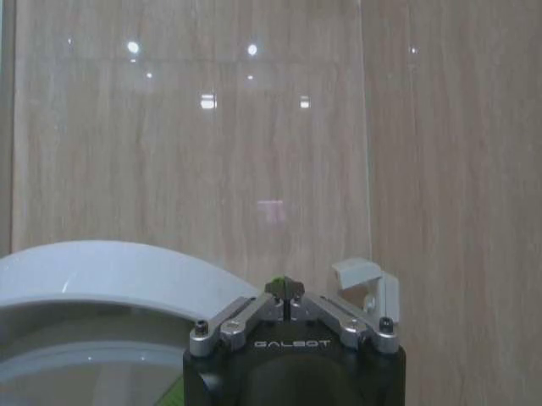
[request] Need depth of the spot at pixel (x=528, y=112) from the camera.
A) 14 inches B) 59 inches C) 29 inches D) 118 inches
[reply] A
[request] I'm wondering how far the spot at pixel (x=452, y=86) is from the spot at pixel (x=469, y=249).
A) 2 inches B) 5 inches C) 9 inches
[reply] C
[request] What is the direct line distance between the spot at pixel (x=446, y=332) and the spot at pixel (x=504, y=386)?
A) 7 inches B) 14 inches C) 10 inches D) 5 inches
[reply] D
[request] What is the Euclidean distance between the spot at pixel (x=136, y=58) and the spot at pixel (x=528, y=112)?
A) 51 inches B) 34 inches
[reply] B
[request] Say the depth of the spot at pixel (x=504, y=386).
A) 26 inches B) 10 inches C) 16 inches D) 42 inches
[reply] C
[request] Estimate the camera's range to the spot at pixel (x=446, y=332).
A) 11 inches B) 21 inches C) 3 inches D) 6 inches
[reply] B
